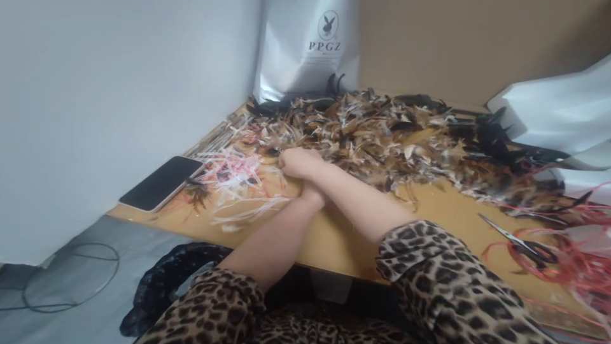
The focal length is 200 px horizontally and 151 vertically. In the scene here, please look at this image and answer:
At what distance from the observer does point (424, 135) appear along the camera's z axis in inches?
17.03

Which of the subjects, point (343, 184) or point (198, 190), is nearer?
point (343, 184)

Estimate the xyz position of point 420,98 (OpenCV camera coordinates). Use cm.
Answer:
(36.2, -30.7, 70.0)

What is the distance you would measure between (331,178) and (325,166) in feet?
0.117

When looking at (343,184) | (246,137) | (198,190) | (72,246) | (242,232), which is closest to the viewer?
(343,184)

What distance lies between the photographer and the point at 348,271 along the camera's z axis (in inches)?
12.04

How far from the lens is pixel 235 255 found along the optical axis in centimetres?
25.4

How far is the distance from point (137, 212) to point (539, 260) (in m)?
0.713

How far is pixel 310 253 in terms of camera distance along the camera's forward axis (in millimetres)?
330

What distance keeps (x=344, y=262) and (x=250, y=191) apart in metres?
0.243

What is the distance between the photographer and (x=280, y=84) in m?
0.578

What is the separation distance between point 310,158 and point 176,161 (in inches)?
11.59

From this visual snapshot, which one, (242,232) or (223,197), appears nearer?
(242,232)

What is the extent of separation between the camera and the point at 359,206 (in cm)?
27.0

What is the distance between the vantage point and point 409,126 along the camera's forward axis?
45.8 centimetres

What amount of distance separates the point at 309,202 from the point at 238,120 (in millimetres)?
412

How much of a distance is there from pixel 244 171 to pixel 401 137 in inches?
13.52

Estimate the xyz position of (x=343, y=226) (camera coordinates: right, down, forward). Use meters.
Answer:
(0.070, 0.136, 0.366)

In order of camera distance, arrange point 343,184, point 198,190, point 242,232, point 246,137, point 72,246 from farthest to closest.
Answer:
point 72,246, point 246,137, point 198,190, point 242,232, point 343,184

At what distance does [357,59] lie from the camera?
610mm

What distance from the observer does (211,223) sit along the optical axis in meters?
0.329

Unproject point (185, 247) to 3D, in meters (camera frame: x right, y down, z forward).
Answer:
(-0.421, 0.350, 0.648)

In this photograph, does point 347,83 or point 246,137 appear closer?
point 246,137
